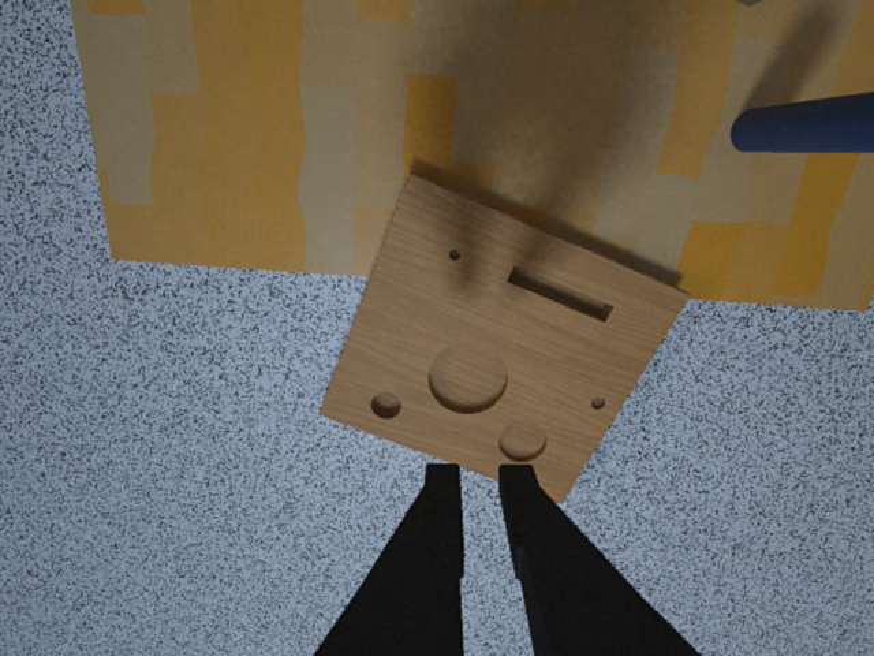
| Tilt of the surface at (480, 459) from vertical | 90° |
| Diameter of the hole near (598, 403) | 7 mm |
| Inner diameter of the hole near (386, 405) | 15 mm |
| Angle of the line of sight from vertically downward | 20° |
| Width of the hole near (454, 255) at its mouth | 5 mm |
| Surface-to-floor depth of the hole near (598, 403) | 4 mm |
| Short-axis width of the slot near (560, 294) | 8 mm |
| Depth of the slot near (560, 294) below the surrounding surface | 11 mm |
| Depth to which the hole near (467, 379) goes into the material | 6 mm |
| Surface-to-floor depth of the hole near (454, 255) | 4 mm |
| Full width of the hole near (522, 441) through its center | 24 mm |
